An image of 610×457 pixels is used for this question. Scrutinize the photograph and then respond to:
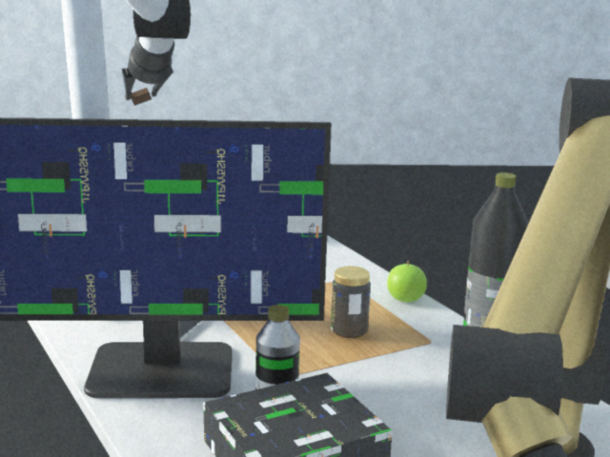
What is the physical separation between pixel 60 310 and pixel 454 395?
2.560 ft

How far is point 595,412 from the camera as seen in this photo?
1.313m

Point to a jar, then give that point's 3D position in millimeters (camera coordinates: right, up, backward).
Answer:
[351,302], at (78, -125, -1491)

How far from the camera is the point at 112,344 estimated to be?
4.782 ft

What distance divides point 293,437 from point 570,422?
355 millimetres

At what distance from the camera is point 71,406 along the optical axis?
102.23 inches

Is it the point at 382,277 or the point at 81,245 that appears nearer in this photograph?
the point at 81,245

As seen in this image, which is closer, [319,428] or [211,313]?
[319,428]

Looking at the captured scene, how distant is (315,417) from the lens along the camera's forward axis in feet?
3.820

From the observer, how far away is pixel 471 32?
5.008 metres

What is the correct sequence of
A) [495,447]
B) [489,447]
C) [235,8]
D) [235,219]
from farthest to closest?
[235,8] > [235,219] > [489,447] > [495,447]

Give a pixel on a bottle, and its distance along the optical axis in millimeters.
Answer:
(276, 349), 1258 millimeters

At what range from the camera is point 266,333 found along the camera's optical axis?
126.7cm

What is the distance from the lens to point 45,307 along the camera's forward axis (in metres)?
1.344

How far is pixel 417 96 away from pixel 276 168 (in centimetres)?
394.2

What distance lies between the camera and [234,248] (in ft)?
4.359

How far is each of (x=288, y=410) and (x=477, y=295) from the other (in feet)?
1.329

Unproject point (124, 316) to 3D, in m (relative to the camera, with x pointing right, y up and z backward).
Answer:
(-0.277, -0.135, -1.357)

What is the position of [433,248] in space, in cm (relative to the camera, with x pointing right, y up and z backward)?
(56.8, -9.1, -391.5)
